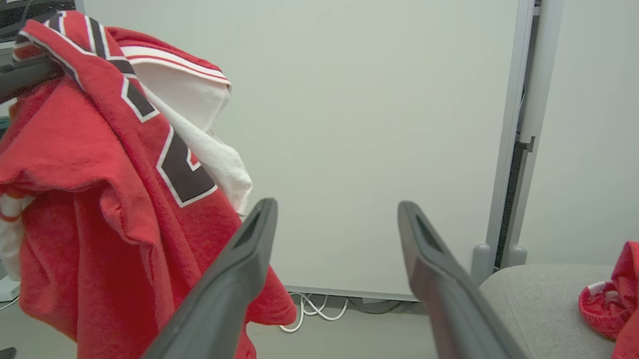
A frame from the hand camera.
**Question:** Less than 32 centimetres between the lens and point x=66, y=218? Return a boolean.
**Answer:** True

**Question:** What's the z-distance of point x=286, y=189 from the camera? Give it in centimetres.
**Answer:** Approximately 76.5 centimetres.

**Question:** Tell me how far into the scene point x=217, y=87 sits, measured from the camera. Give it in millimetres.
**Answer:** It's roughly 212 millimetres from the lens.

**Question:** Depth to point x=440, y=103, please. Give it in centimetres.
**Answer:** I'd say 63.0 centimetres.

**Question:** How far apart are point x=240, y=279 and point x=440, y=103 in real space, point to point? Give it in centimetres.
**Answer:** Somewhere around 64.2 centimetres.

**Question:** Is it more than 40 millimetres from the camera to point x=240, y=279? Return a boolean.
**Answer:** True

